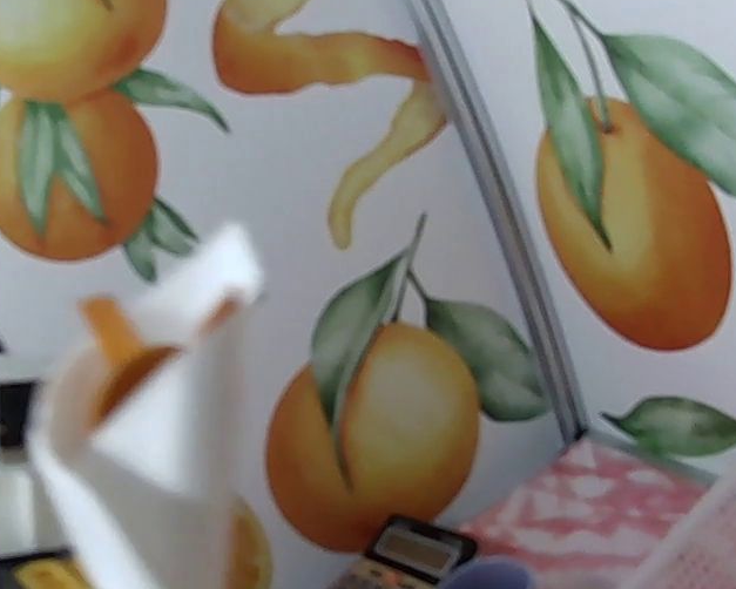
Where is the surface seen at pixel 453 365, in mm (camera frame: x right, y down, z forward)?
(103, 83, 937)

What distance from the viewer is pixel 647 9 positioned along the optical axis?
2.013 ft

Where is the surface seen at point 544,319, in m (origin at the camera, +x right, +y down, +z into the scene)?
(0.218, 0.029, 0.957)

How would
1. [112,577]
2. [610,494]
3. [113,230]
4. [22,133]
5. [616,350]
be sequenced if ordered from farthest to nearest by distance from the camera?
[616,350] > [610,494] > [113,230] > [22,133] > [112,577]

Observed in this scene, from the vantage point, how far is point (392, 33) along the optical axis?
2.829 ft

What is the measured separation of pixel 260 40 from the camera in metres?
0.799

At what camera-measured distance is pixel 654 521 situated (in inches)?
29.17

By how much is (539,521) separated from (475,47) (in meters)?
0.529

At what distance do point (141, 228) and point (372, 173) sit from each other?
0.263 meters

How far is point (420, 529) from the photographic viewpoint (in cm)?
82.5

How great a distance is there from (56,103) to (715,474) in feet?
2.591

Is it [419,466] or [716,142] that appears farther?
[419,466]

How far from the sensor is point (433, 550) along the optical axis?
788mm

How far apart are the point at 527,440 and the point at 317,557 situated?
0.311 m

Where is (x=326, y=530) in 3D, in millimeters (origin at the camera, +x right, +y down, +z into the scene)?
(-45, 274, 888)

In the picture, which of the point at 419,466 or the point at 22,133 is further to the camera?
the point at 419,466

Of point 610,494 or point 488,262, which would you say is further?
point 488,262

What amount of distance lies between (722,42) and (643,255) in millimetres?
263

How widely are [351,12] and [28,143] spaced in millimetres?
378

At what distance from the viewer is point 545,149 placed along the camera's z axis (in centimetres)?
83.2

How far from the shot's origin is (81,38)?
718 millimetres

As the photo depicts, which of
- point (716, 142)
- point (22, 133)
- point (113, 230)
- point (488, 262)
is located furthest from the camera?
point (488, 262)

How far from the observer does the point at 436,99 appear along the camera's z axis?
2.931 feet
